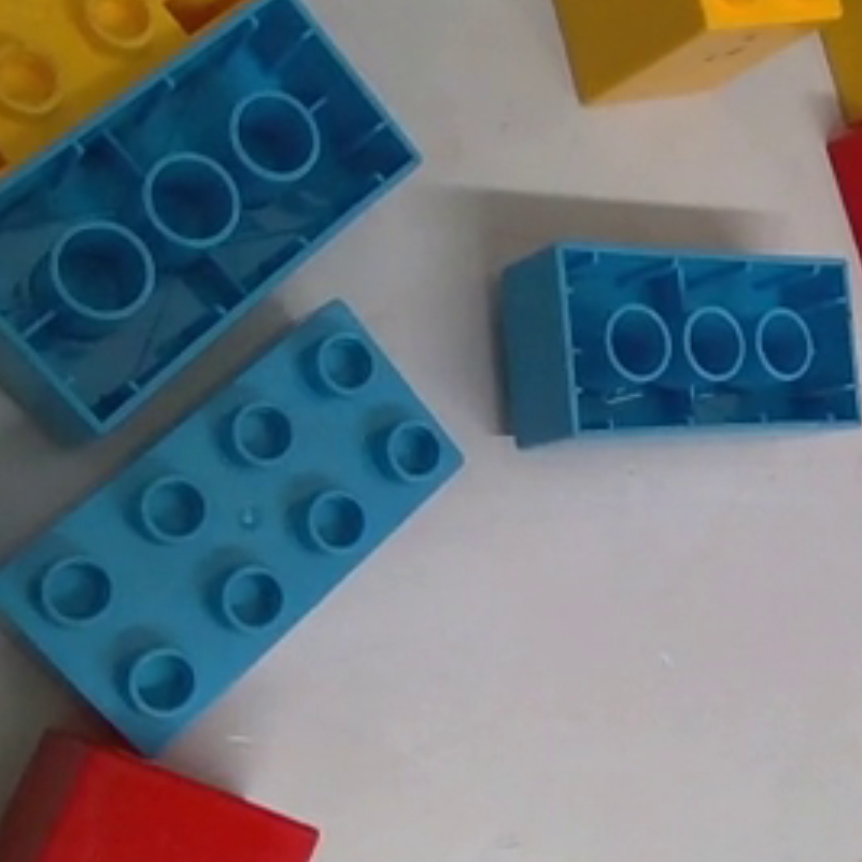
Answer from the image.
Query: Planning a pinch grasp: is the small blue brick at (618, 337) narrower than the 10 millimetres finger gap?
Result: no
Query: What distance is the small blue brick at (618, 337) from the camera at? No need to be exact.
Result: 22 centimetres
